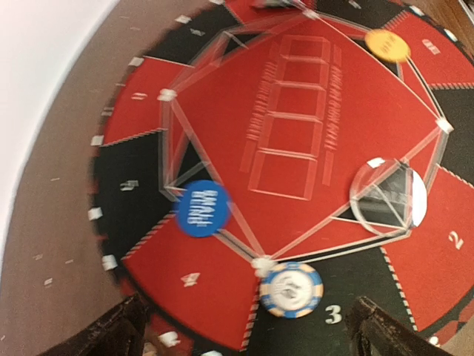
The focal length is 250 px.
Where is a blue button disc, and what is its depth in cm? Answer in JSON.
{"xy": [204, 208], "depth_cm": 20.2}
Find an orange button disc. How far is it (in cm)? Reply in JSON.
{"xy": [386, 44], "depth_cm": 21.0}
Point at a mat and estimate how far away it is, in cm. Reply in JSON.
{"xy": [296, 111], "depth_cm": 21.4}
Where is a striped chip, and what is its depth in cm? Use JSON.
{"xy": [292, 290], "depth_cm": 15.7}
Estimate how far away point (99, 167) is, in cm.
25.5
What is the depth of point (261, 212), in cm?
19.4
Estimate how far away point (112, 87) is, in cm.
30.0
